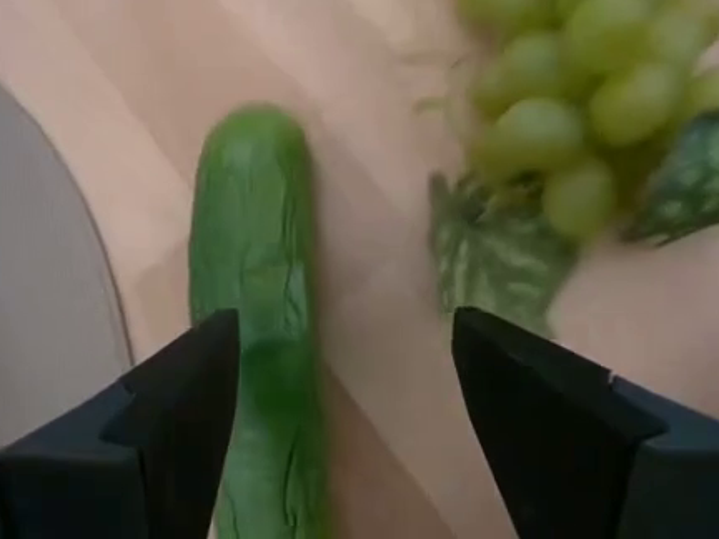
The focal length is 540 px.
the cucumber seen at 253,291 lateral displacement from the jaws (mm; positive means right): -24
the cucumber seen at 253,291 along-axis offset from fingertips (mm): 30
